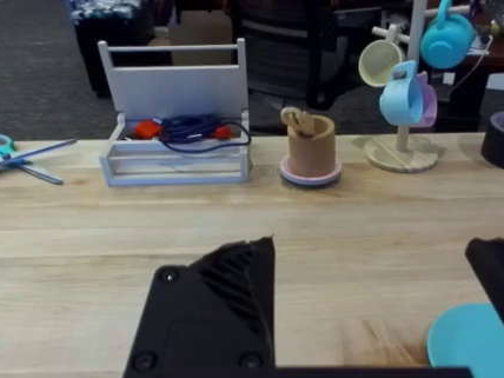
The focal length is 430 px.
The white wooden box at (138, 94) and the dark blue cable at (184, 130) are 92 mm apart.
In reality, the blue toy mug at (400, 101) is 46 mm wide.
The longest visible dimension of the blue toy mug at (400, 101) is 71 mm.
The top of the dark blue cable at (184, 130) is 56 mm above the tabletop.
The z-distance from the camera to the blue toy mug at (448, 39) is 487 mm.
